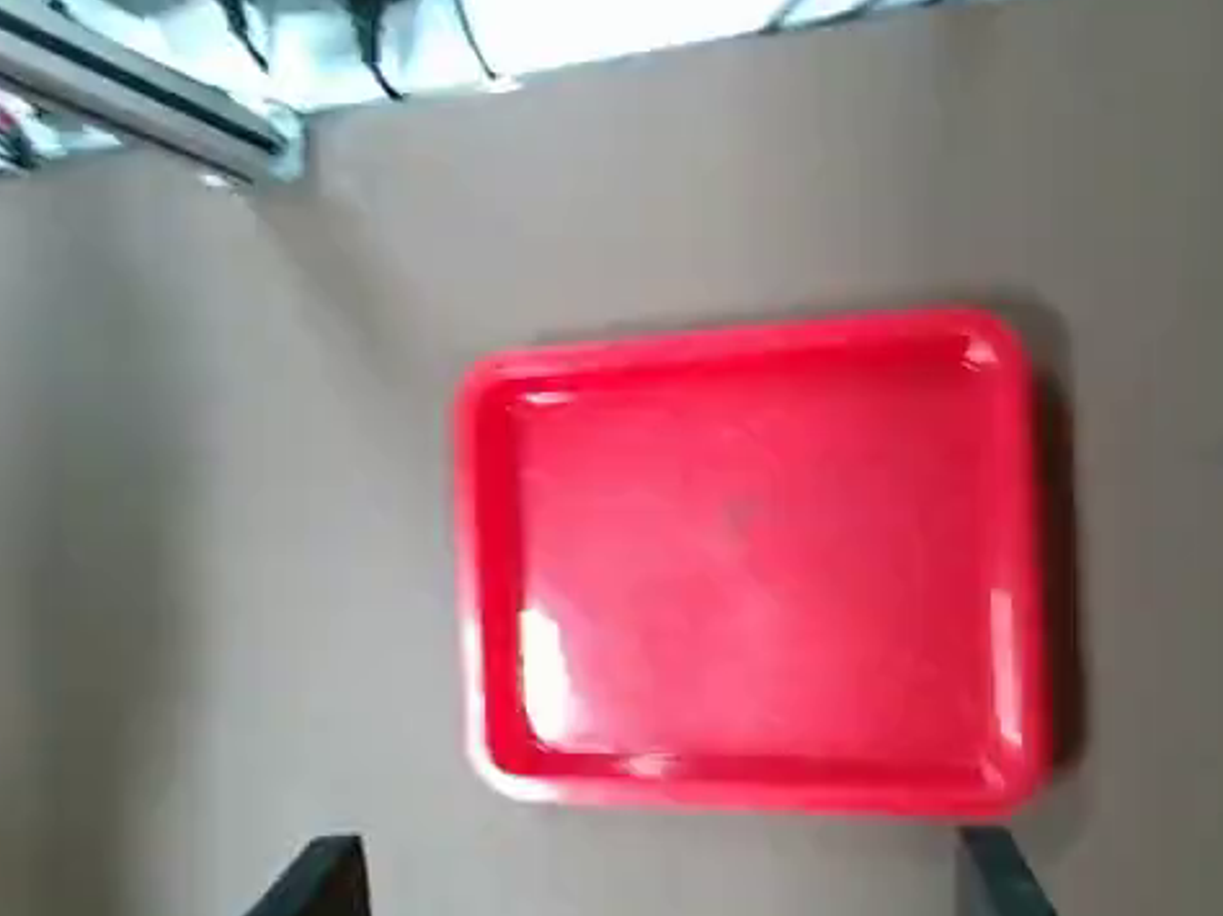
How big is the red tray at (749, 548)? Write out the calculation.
Physical size ~ 32.9 cm
Opposite edges: (463, 588), (1035, 558)
Size in the image = sqrt((1035 - 463)**2 + (588 - 558)**2) = 573 px
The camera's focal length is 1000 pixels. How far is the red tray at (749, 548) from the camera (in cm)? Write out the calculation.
Distance = focal length * physical size / size in the image = 1000 * 32.9 / 573 = 57.4 cm
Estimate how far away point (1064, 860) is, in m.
0.53
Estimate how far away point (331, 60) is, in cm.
67.5
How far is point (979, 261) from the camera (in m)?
0.54
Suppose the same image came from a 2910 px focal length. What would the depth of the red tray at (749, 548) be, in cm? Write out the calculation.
Distance = focal length * physical size / size in the image = 2910 * 32.9 / 573 = 167.1 cm
